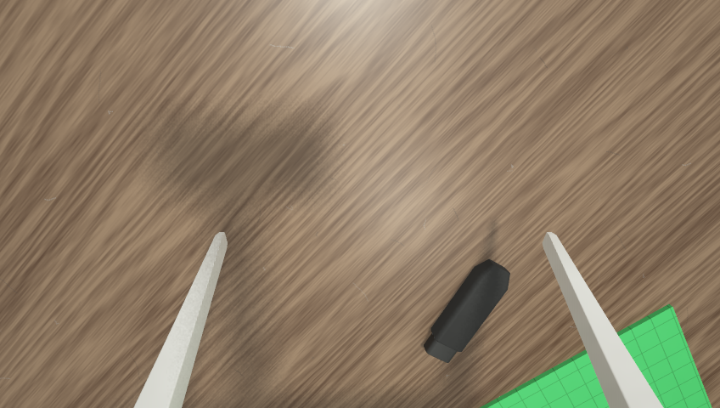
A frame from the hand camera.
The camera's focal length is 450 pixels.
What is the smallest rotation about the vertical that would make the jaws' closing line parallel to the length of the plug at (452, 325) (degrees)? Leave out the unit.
59
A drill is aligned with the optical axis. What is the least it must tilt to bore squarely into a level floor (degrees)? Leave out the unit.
19
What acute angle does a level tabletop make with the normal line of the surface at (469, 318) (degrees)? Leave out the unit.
90
